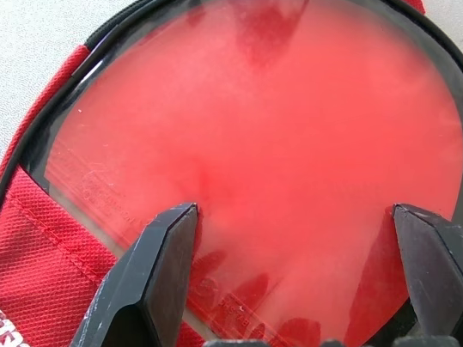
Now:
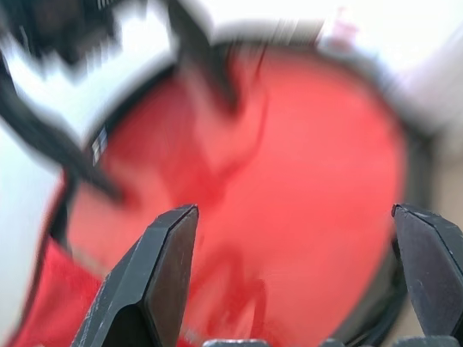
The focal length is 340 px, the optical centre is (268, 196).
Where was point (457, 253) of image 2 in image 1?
on the gripper
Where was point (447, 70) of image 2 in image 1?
out of view
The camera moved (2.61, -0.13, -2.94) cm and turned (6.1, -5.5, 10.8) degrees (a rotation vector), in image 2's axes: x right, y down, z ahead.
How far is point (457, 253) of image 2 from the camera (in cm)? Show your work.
In image 1: it moves with the camera, so can't triangulate
Depth by eye ≈ 8.7 cm
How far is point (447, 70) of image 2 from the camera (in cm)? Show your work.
In image 1: out of view, so can't triangulate
Depth by eye ≈ 18.6 cm
